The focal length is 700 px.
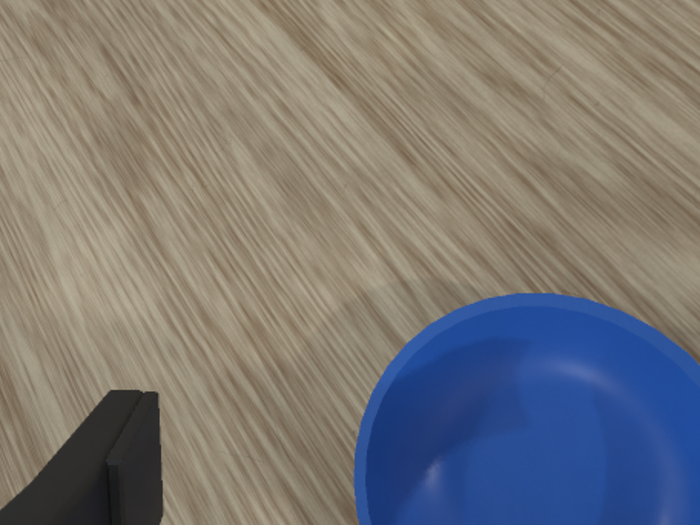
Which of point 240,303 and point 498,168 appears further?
point 240,303

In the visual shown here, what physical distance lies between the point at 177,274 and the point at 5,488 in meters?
0.10

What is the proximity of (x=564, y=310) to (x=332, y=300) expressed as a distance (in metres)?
0.07

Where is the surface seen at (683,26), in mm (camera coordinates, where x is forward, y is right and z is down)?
(178, 82, -58)

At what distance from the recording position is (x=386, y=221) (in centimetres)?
20.2

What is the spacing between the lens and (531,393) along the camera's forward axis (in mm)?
174

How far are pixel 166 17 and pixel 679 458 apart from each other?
0.21 meters

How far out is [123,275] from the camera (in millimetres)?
239

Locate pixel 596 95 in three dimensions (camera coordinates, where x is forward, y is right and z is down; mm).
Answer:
(184, 63, -43)

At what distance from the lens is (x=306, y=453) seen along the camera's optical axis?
0.655 feet

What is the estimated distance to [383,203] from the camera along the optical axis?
20.4 cm

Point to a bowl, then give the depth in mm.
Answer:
[558, 465], 169 mm

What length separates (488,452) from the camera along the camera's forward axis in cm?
17.6

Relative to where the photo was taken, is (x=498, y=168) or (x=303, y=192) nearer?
(x=498, y=168)

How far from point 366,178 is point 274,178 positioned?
0.03 meters

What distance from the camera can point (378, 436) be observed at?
6.73 inches

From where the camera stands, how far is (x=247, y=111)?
23.0 centimetres
